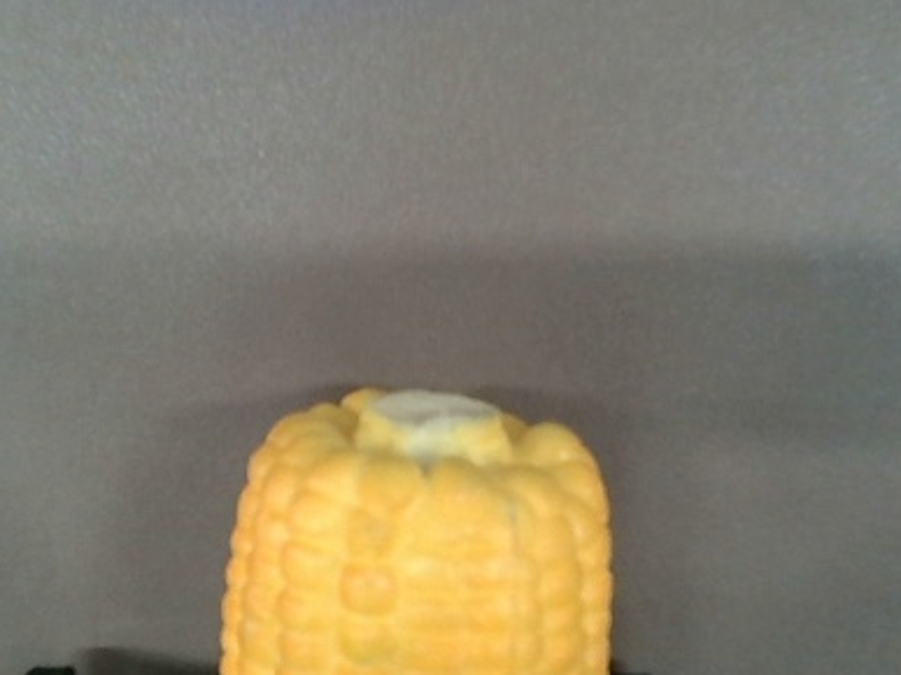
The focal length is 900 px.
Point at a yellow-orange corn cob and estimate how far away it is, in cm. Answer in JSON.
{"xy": [420, 669], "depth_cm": 10.1}
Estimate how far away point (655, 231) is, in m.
0.14
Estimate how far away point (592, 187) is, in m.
0.14
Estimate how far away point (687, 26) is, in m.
0.13
